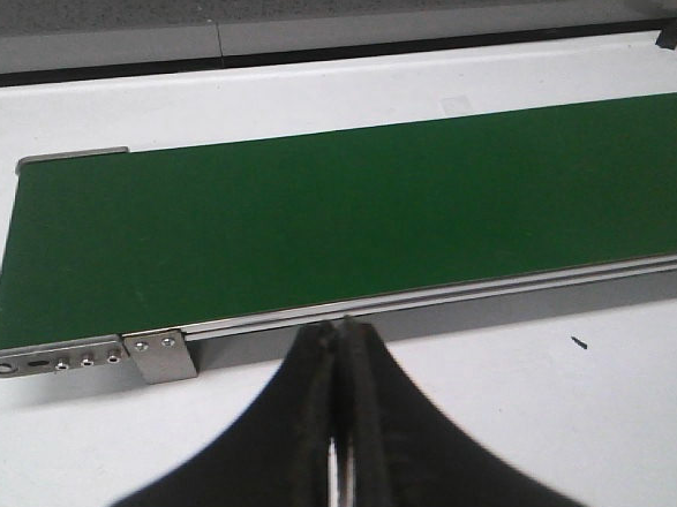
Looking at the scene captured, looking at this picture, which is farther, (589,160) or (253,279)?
(589,160)

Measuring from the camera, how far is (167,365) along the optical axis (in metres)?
0.376

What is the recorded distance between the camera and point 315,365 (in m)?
0.093

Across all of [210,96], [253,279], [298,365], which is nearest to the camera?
[298,365]

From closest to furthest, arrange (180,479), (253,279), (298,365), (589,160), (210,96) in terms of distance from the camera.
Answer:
(180,479), (298,365), (253,279), (589,160), (210,96)

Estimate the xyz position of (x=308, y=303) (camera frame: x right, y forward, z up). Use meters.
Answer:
(-0.019, 0.354, -0.031)

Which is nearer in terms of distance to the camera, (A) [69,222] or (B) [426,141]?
(A) [69,222]

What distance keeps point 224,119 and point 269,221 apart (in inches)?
7.77

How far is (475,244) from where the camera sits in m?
0.384

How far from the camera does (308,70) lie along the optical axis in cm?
58.9

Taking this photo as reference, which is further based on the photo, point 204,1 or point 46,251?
point 204,1

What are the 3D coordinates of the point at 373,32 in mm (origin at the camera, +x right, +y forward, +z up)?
(36, 587, 230)

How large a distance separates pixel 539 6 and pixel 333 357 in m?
0.606

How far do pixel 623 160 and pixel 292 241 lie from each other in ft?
0.861

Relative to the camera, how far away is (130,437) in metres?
0.376

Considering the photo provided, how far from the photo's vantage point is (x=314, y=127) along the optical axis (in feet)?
1.782

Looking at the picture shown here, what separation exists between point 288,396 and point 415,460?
2.5cm

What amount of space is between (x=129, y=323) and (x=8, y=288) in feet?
0.268

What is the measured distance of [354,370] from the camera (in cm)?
9.2

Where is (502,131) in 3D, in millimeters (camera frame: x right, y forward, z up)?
(129, 448, 96)

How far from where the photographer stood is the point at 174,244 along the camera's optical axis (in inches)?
14.80

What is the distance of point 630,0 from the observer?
607 mm

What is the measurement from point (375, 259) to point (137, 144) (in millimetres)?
274
